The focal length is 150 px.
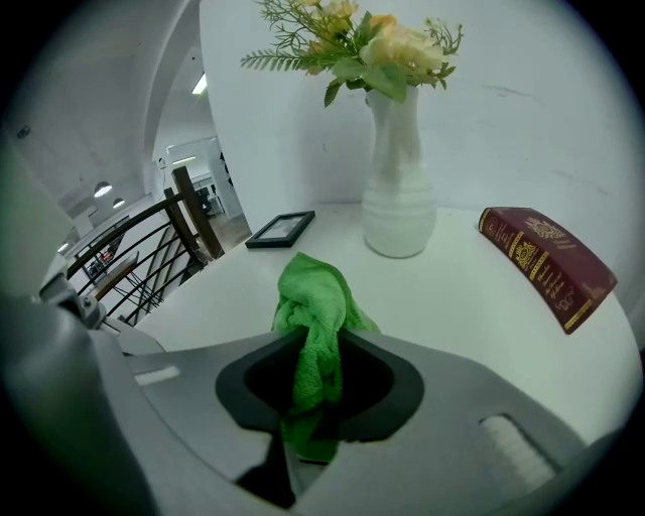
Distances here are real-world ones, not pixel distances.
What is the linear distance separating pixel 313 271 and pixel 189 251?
198.0 cm

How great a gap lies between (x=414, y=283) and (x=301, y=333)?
0.441 feet

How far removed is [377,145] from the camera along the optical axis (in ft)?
0.481

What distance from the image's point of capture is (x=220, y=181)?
3557mm

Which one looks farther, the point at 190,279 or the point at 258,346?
the point at 190,279

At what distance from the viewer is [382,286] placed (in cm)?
16.4

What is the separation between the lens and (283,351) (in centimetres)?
7.4

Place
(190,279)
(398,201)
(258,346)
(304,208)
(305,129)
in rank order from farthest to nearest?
(304,208) > (305,129) > (190,279) > (398,201) > (258,346)

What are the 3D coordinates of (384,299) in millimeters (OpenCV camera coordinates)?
(63, 48, 149)

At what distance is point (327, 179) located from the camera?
426 mm

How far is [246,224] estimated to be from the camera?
3.189 m

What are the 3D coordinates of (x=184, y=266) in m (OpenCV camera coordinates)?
(-2.020, 0.186, 1.739)

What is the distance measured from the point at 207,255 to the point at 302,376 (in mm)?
2626

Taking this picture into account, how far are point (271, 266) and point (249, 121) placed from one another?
56.7cm

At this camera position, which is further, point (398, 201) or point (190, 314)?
point (190, 314)

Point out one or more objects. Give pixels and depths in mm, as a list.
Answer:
- cloth [313, 301]: 106 mm

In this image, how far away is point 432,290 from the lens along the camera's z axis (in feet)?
0.467

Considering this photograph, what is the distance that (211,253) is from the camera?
64.90 inches
